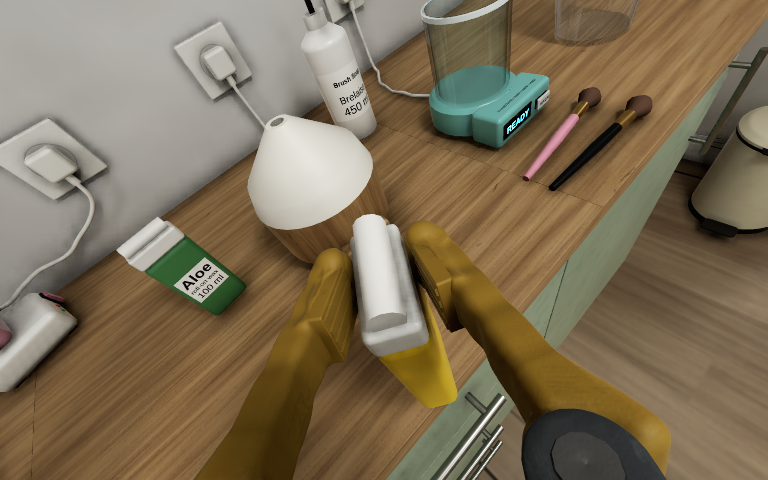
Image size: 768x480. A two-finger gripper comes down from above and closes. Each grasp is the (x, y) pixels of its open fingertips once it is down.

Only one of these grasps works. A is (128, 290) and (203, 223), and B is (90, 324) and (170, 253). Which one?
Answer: A

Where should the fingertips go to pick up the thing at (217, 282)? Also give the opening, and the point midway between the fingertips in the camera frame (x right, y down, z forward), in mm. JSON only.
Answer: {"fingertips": [[127, 285], [201, 223]], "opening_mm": 86, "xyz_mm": [-218, 13, 311]}

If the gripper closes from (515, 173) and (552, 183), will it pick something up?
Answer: No

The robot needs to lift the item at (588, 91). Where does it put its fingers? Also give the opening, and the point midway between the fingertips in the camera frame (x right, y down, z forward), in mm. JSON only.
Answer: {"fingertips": [[547, 135], [575, 142]], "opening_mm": 35, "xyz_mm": [222, -127, 390]}

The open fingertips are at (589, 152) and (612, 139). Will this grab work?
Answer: No

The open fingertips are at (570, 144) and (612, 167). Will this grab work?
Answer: Yes

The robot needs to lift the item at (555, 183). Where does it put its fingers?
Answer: [[584, 143], [613, 154]]

